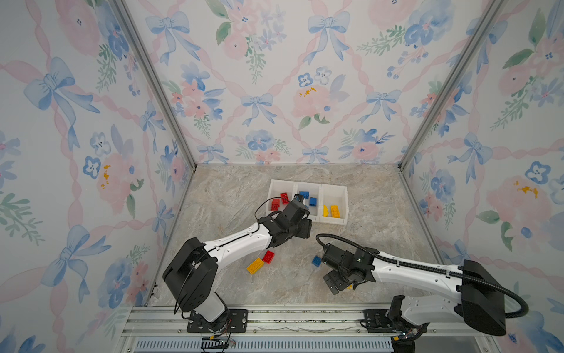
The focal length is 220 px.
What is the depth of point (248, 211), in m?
1.05
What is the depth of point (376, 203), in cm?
107.5
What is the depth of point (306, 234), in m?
0.76
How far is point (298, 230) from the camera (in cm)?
74.4
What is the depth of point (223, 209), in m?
1.05
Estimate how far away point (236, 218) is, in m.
1.02
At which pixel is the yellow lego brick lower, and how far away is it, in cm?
(257, 264), 86.7 cm
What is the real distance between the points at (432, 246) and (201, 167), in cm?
120.4
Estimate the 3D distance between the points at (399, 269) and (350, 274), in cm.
13.0
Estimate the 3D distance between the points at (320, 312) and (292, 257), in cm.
22.0
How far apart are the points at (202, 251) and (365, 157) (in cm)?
103.1
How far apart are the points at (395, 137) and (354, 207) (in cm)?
42.8
